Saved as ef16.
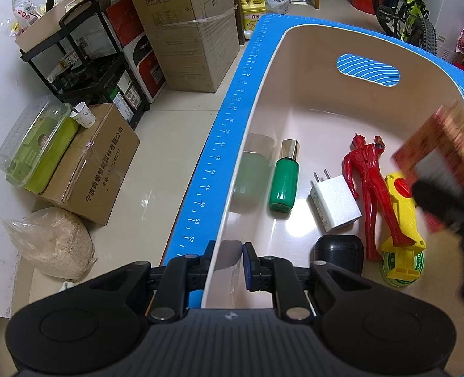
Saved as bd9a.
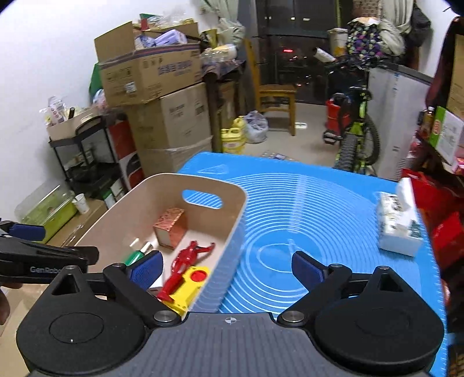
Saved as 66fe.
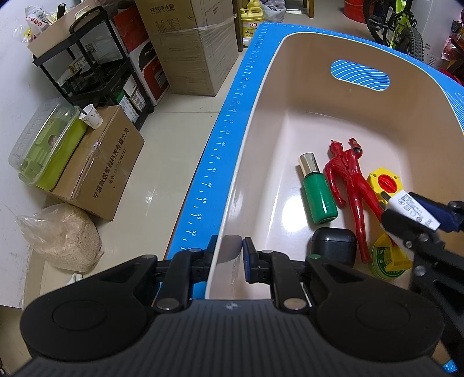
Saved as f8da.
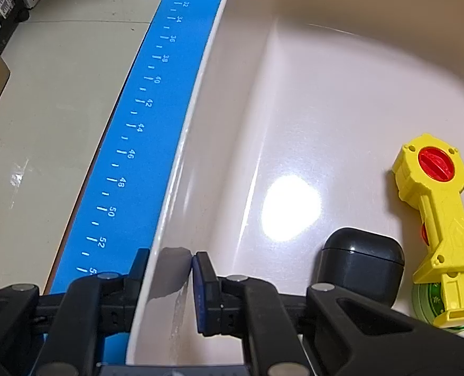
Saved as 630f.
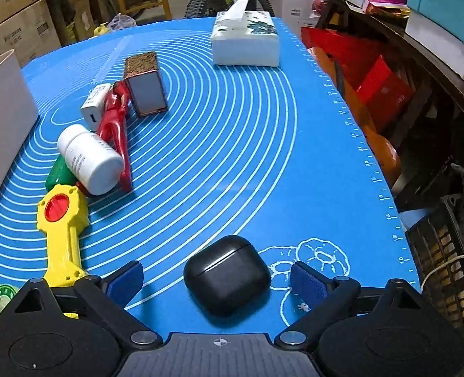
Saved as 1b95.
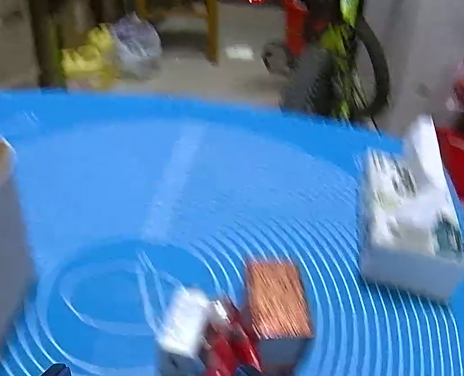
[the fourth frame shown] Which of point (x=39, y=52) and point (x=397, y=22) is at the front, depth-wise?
Should be point (x=397, y=22).

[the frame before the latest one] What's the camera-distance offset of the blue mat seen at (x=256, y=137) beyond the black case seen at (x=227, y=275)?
Something like 9.7 cm.

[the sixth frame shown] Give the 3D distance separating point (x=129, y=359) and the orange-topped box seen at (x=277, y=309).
I get 10.7 cm.

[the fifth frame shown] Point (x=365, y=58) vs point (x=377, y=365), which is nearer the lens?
Going with point (x=377, y=365).

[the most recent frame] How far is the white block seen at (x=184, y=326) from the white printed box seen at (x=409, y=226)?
Just about 18.7 cm.

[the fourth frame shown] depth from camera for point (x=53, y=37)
Looks like 83.7 cm.

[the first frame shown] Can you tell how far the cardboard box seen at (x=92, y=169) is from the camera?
The depth is 64.3 cm.

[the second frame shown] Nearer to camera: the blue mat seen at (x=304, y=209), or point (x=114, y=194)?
Should be the blue mat seen at (x=304, y=209).

